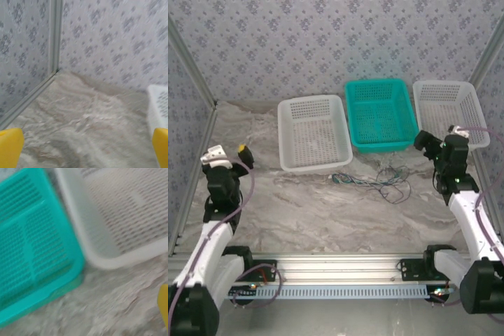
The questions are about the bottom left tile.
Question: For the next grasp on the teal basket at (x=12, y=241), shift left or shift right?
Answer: It's left for the teal basket at (x=12, y=241).

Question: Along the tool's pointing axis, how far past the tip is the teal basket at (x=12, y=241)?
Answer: Looks like 13.5 in.

